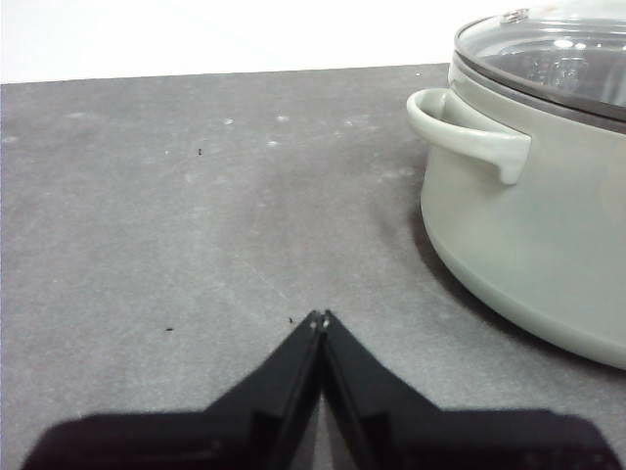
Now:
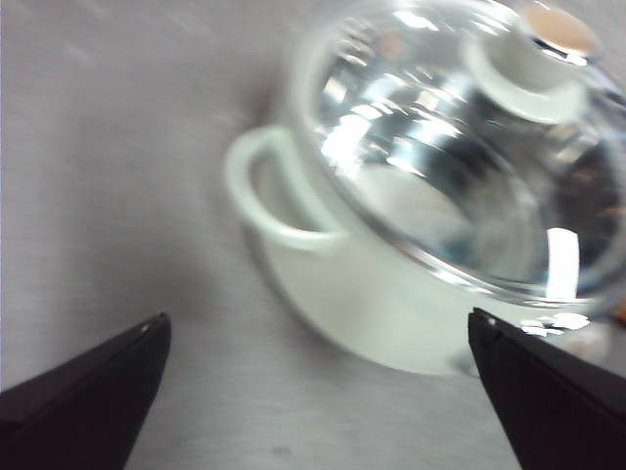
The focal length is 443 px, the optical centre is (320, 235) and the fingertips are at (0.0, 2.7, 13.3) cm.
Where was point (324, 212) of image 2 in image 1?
[504, 129]
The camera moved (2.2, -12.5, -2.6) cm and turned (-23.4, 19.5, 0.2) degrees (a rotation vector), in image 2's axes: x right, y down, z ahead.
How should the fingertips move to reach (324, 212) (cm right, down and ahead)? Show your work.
Same point in image 1: (504, 129)
Lens distortion: small
Without the rotation = (504, 129) rotated by (23.4, -19.5, -0.2) degrees = (360, -78)
Parallax in y = -78 − 212 = -290 px
Pixels from centre = -78 − 235 = -313 px
Depth = (focal length × move down − pixels from centre × move ahead) ÷ parallax = (443 × (-12.5) − (-313) × (-2.6)) ÷ (-290) = (-5537.5 − 813.8) ÷ (-290) = -6351.3 ÷ (-290) = 21.9 cm
Right of the camera = (x − centre x) × depth ÷ focal length = (324 − 320) × 21.9 ÷ 443 = 0.2 cm
Down from the camera = (y − centre y) × depth ÷ focal length = (212 − 235) × 21.9 ÷ 443 = -1.1 cm
From the fingertips = (right, down, depth) − fingertips = (0.2, -1.1, 21.9) − (0.0, 2.7, 13.3) = (0.2, -3.8, 8.6) cm
Between the fingers? no
